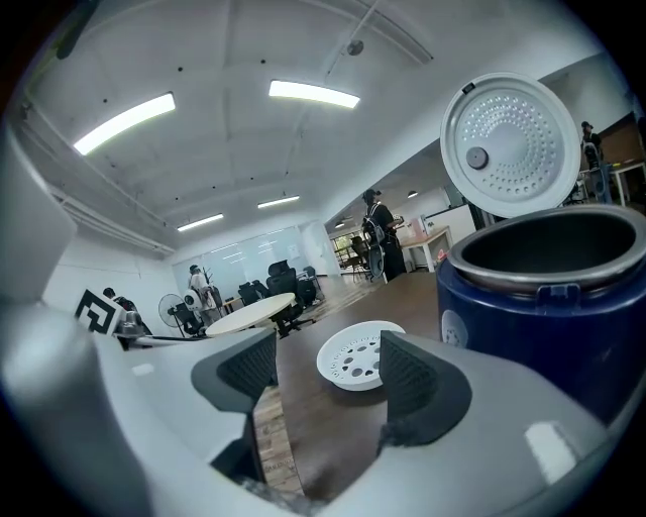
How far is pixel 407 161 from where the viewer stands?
2.373 m

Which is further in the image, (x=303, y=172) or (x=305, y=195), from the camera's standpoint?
(x=305, y=195)

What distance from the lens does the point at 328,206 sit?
5.064 meters

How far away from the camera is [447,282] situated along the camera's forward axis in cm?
12.9

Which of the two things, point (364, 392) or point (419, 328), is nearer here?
point (364, 392)

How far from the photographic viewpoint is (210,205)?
391.2 cm

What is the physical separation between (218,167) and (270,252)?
2.917 metres

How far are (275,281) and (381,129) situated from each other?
3.418 meters

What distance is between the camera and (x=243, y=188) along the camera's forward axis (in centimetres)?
394.3

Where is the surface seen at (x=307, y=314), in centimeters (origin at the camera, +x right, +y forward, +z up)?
(-36.7, 285.8, -113.5)

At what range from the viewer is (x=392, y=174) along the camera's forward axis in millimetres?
2873

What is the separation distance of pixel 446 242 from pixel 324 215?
4.108 metres

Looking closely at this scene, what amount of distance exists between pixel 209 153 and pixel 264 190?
2196 millimetres

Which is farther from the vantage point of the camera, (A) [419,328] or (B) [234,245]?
(B) [234,245]

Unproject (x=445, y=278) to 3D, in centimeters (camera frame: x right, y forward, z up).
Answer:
(12.6, 13.6, -2.3)

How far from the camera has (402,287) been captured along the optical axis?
0.644 meters

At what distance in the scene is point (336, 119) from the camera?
262.0cm
